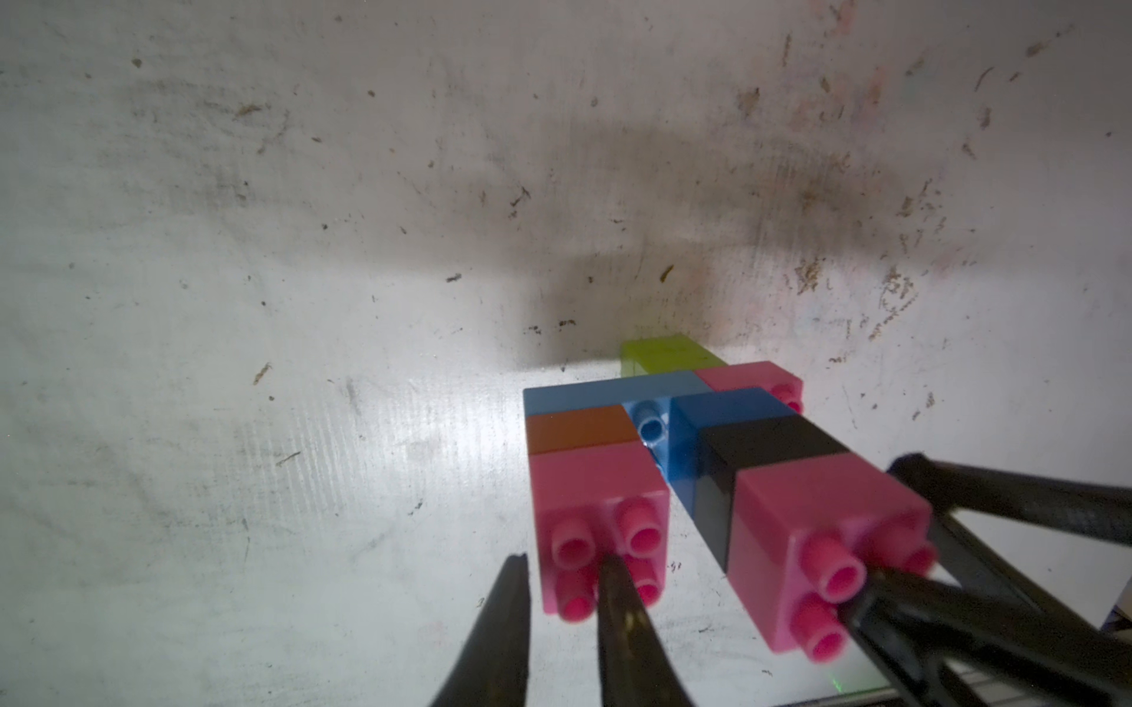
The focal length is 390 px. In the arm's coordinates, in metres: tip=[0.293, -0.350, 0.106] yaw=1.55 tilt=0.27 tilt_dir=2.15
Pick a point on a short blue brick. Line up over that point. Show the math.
Short blue brick: at (701, 410)
Where the gripper would land: (563, 576)
Gap right in the image ≈ 0.047 m
Gap up in the image ≈ 0.026 m
Image right, in the arm's axes = (cos(yaw), sin(yaw)) = (cos(1.55), sin(1.55)) = (0.021, 1.000)
Image up, in the arm's axes = (-sin(yaw), cos(yaw)) = (-1.000, 0.021)
Move = gap right × image right + gap up × image up = 0.047 × (0.021, 1.000) + 0.026 × (-1.000, 0.021) = (-0.025, 0.048) m
Goal = tip + move = (0.293, -0.350) + (-0.025, 0.048) = (0.268, -0.302) m
Distance to move = √((-0.025)² + 0.048²) = 0.054 m
Lined up to begin with (within 0.02 m)? 0.054 ≥ 0.02, so no
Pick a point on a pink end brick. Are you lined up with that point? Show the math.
Pink end brick: at (599, 489)
Where the gripper would land: (563, 576)
Gap right in the image ≈ 0.009 m
Gap up in the image ≈ 0.022 m
Image right, in the arm's axes = (cos(yaw), sin(yaw)) = (cos(1.55), sin(1.55)) = (0.021, 1.000)
Image up, in the arm's axes = (-sin(yaw), cos(yaw)) = (-1.000, 0.021)
Move = gap right × image right + gap up × image up = 0.009 × (0.021, 1.000) + 0.022 × (-1.000, 0.021) = (-0.022, 0.009) m
Goal = tip + move = (0.293, -0.350) + (-0.022, 0.009) = (0.271, -0.341) m
Distance to move = √((-0.022)² + 0.009²) = 0.024 m
Lined up (within 0.02 m)? 0.024 ≥ 0.02, so no
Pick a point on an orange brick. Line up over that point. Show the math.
Orange brick: at (595, 425)
Where the gripper would land: (563, 576)
Gap right in the image ≈ 0.016 m
Gap up in the image ≈ 0.023 m
Image right, in the arm's axes = (cos(yaw), sin(yaw)) = (cos(1.55), sin(1.55)) = (0.021, 1.000)
Image up, in the arm's axes = (-sin(yaw), cos(yaw)) = (-1.000, 0.021)
Move = gap right × image right + gap up × image up = 0.016 × (0.021, 1.000) + 0.023 × (-1.000, 0.021) = (-0.023, 0.016) m
Goal = tip + move = (0.293, -0.350) + (-0.023, 0.016) = (0.270, -0.334) m
Distance to move = √((-0.023)² + 0.016²) = 0.028 m
Lined up to begin with (within 0.02 m)? 0.028 ≥ 0.02, so no
